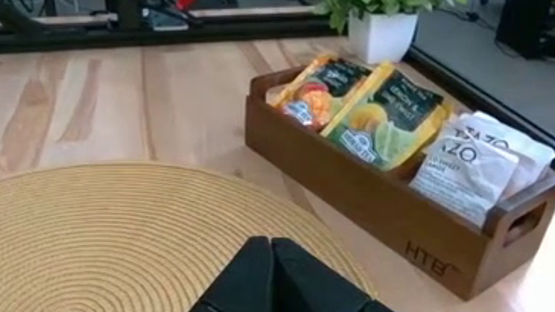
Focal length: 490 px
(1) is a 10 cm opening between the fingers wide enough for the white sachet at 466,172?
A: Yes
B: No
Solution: A
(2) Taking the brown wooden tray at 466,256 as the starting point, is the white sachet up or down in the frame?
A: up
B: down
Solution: A
